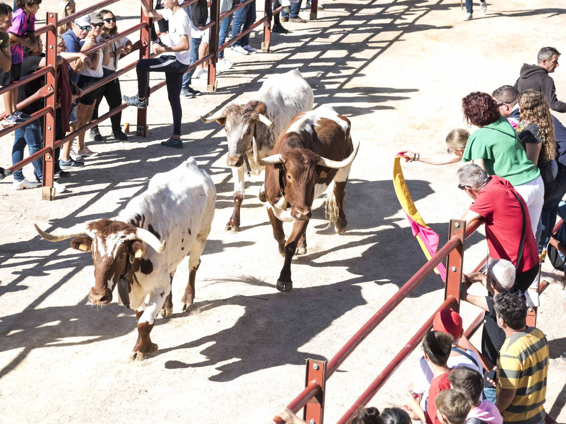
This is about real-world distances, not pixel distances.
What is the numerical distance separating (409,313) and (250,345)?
1794mm

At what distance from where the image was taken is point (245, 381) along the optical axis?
10034 millimetres

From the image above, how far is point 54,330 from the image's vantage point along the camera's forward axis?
1103 centimetres

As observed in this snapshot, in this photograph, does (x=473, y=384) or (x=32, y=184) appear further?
(x=32, y=184)

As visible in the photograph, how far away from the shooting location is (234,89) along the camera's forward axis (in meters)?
22.4

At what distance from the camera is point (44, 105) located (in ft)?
50.2

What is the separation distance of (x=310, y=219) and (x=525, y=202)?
5963mm

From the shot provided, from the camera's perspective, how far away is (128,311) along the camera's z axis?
38.3 feet

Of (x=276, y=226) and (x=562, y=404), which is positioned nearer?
(x=562, y=404)

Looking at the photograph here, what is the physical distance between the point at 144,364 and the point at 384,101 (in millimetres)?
12562

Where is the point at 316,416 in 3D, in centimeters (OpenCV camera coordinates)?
(14, 87, 542)

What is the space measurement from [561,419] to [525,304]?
2.29 m

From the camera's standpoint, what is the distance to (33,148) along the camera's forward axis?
15.2 m

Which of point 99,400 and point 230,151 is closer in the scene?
point 99,400

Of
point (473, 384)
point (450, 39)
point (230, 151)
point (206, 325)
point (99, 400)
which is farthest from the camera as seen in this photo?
point (450, 39)

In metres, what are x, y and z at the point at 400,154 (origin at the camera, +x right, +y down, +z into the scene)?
(0.99, -0.48, 10.61)

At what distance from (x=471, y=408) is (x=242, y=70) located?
18268mm

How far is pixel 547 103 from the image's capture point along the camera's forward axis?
34.5ft

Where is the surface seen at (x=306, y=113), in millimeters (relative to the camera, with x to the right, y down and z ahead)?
(268, -1105, 14248)

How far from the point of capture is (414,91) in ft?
75.0

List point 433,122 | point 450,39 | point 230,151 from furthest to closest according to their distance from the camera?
point 450,39 > point 433,122 > point 230,151

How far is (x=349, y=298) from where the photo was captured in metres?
12.4

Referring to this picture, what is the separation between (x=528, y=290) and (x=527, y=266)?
45.1 inches
